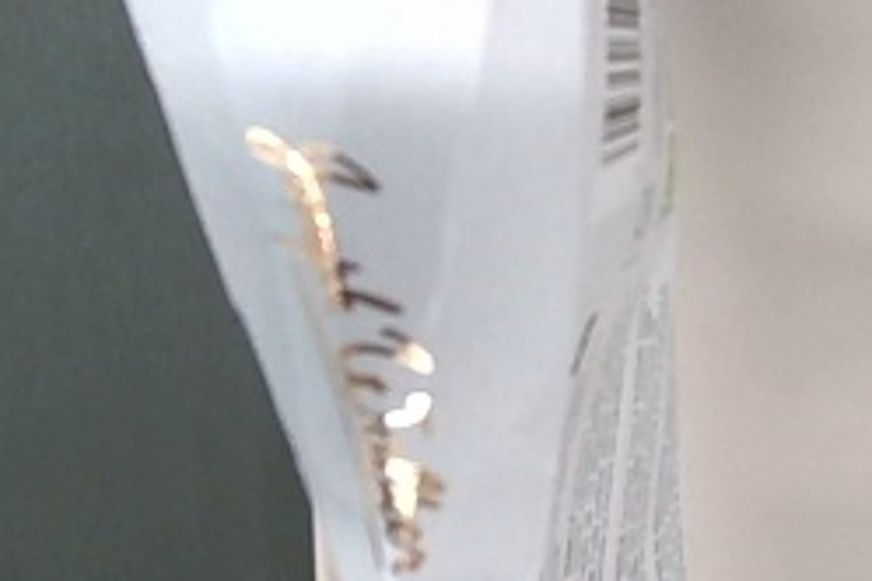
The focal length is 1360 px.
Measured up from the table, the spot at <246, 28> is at 20.7 cm.
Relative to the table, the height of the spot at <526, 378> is 20.3 cm.
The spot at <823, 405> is 0.0 cm above the table.
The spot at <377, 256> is 20.7 cm above the table.
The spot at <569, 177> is 20.4 cm above the table.
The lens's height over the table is 30.5 cm.
